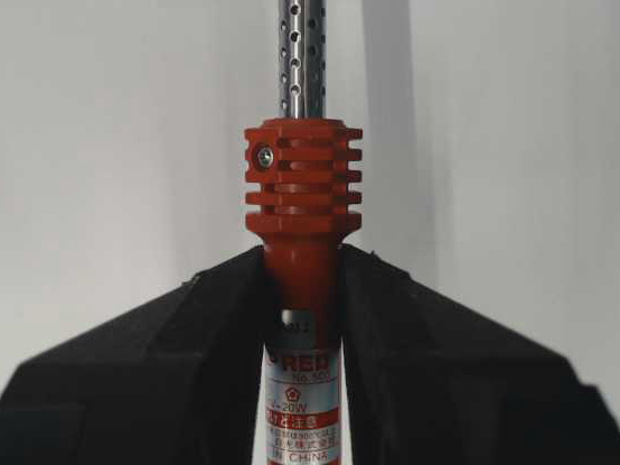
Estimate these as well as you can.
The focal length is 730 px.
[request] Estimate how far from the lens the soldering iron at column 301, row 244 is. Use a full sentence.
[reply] From the viewpoint of this photo, the soldering iron at column 301, row 244 is 0.148 metres away.
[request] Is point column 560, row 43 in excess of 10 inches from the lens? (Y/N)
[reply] N.
